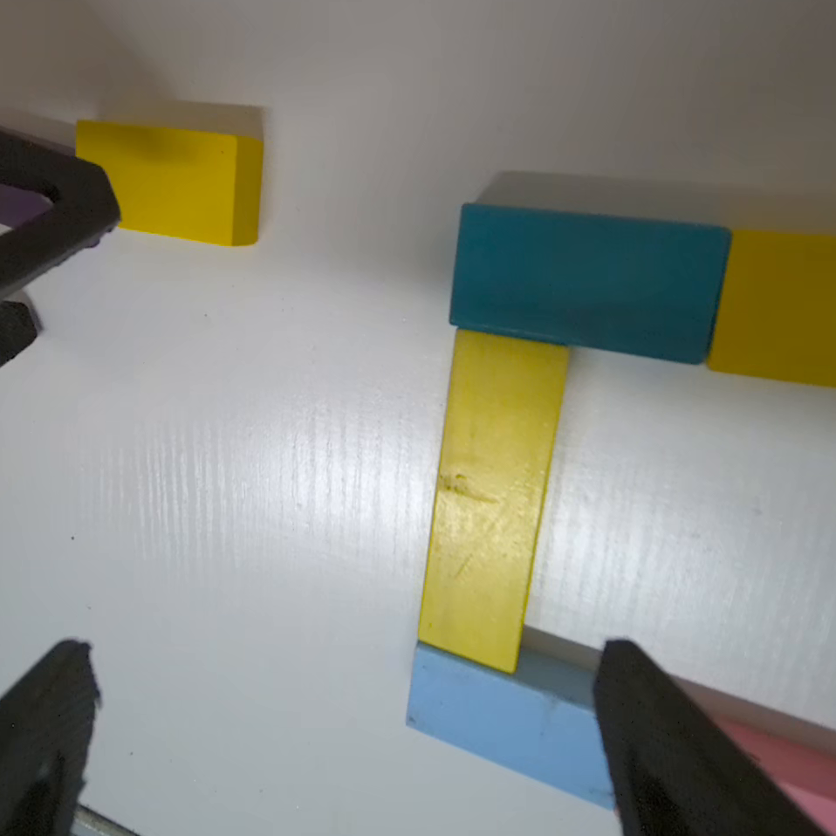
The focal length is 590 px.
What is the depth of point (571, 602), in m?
0.17
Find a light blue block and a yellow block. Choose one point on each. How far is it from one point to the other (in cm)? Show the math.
Light blue block: pixel (524, 719), depth: about 16.6 cm
Yellow block: pixel (506, 373), depth: about 15.4 cm
Offset across the image: about 9.2 cm
Depth offset = 16.6 - 15.4 = 1.2 cm
Distance = sqrt(offset across the image^2 + depth offset^2) = sqrt(9.2^2 + 1.2^2) = 9.3 cm
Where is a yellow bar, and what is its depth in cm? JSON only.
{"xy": [186, 177], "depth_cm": 17.5}
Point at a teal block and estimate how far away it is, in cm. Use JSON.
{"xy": [611, 283], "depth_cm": 13.9}
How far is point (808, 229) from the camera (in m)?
0.14
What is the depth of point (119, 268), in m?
0.20
